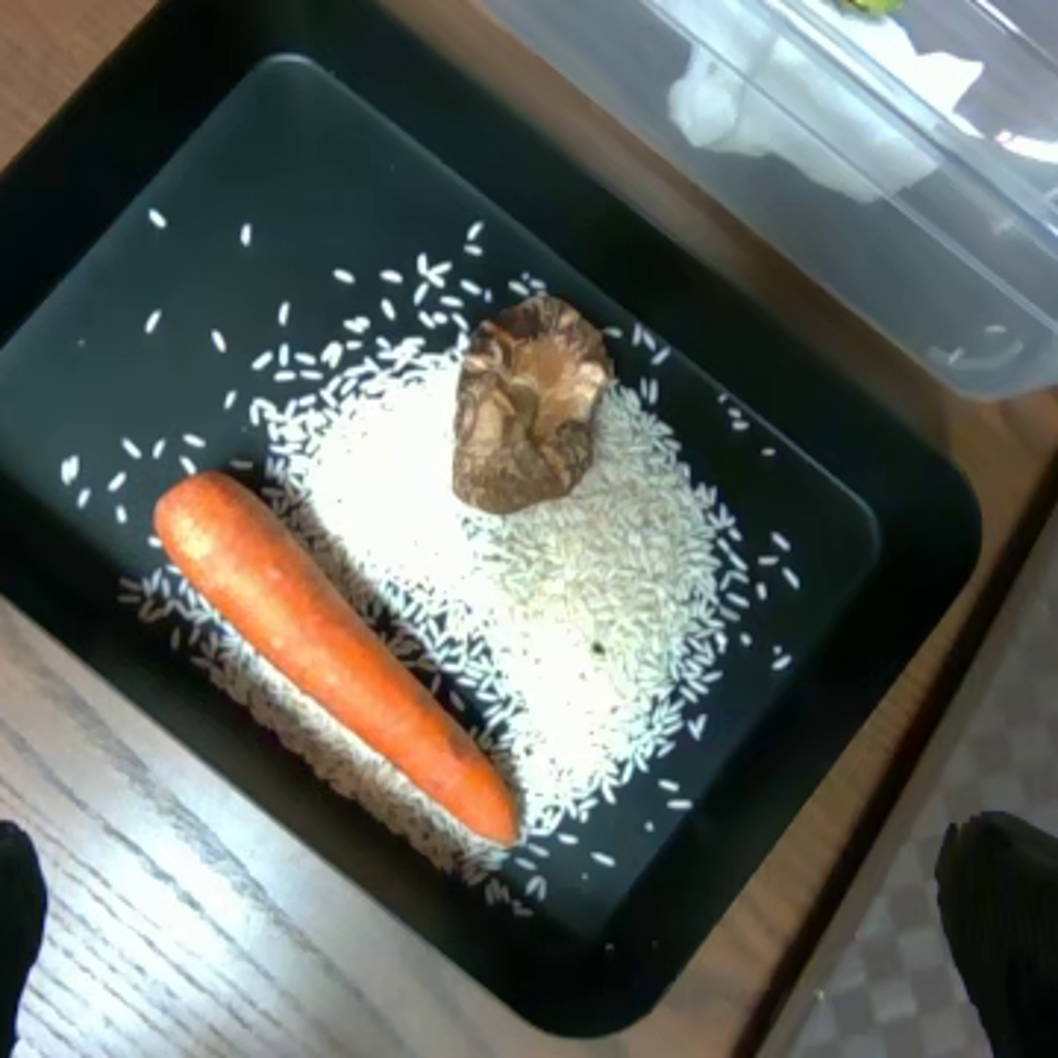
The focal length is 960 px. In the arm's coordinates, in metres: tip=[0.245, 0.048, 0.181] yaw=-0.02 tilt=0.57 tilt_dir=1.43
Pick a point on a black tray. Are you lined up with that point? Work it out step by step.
Black tray: at (274, 116)
Spot straight below the gripper: (440, 717)
Gap right in the picture: about -0.055 m
Gap up in the picture: about 0.182 m
Picture right, in the arm's axes = (cos(yaw), sin(yaw)) = (cos(-0.02), sin(-0.02)) = (1.000, -0.020)
Picture up, in the arm's axes = (-sin(yaw), cos(yaw)) = (0.020, 1.000)
Move = gap right * picture right + gap up * picture up = -0.055 * (1.000, -0.020) + 0.182 * (0.020, 1.000) = (-0.051, 0.183) m
Target = tip + move = (0.245, 0.048) + (-0.051, 0.183) = (0.194, 0.231) m
Length of the move = sqrt((-0.051)^2 + 0.183^2) = 0.190 m
Lined up (within 0.02 m)? 0.190 >= 0.02, so no
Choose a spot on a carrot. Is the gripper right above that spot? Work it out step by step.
Carrot: at (236, 553)
Spot straight below the gripper: (440, 717)
Gap right in the picture: about -0.055 m
Gap up in the picture: about 0.043 m
Picture right, in the arm's axes = (cos(yaw), sin(yaw)) = (cos(-0.02), sin(-0.02)) = (1.000, -0.020)
Picture up, in the arm's axes = (-sin(yaw), cos(yaw)) = (0.020, 1.000)
Move = gap right * picture right + gap up * picture up = -0.055 * (1.000, -0.020) + 0.043 * (0.020, 1.000) = (-0.054, 0.044) m
Target = tip + move = (0.245, 0.048) + (-0.054, 0.044) = (0.191, 0.092) m
Length of the move = sqrt((-0.054)^2 + 0.044^2) = 0.070 m
Lined up (within 0.02 m)? 0.070 >= 0.02, so no
